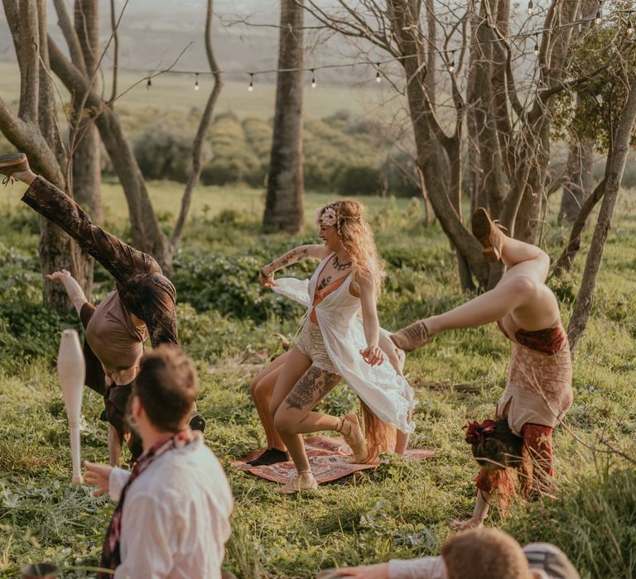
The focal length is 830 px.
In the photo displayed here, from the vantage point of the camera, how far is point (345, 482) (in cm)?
584

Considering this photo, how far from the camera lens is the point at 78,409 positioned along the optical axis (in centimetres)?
322

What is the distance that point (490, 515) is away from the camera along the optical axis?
485 centimetres

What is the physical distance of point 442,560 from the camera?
261 centimetres

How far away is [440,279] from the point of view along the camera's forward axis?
1149cm

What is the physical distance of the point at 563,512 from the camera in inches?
163

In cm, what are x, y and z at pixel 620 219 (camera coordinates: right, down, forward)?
(581, -134, 1594)

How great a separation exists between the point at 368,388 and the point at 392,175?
21.1m

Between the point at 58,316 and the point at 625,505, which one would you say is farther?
the point at 58,316

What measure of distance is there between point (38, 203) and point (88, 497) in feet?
6.00

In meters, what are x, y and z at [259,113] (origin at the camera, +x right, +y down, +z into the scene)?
(-2.75, -8.30, 39.16)

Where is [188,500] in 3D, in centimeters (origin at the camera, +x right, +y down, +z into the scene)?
(-42, 68, 266)

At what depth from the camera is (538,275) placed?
4.05m

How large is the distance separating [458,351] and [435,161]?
2.63 meters

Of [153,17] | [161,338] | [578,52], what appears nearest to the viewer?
[161,338]

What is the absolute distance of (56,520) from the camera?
4867 millimetres

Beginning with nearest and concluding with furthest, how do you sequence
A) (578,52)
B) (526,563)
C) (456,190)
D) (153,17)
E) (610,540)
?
(526,563) < (610,540) < (578,52) < (456,190) < (153,17)

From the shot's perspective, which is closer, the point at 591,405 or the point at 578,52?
the point at 591,405

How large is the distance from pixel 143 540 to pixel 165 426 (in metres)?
0.37

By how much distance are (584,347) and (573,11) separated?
3.65 metres

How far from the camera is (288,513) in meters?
5.29

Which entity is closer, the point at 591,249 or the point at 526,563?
the point at 526,563

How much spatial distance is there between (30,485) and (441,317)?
10.8 feet
